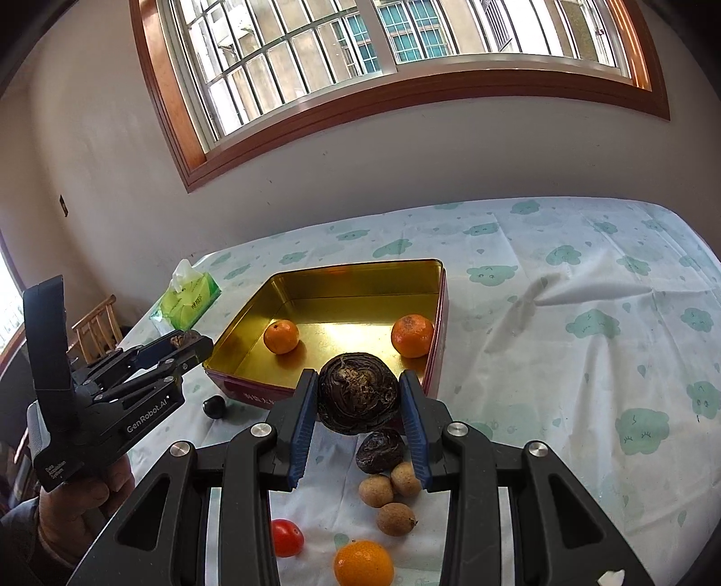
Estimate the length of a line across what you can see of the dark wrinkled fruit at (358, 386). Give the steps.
True span ≈ 3.5 cm
Edges: (358, 352), (358, 433)
Apparent span = 433 − 352 = 81 px
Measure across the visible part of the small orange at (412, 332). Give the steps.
True span ≈ 4.0 cm
Edges: (412, 314), (412, 358)
Apparent span = 358 − 314 = 44 px
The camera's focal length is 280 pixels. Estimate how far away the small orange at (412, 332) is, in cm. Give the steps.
Distance = focal length × true span ÷ apparent span = 280 × 4.0 ÷ 44 = 25.5 cm
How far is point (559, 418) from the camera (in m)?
0.159
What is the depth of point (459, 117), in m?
0.482
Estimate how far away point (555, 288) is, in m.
0.260
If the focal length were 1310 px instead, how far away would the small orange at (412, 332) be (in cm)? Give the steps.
Distance = focal length × true span ÷ apparent span = 1310 × 4.0 ÷ 44 = 119.1 cm
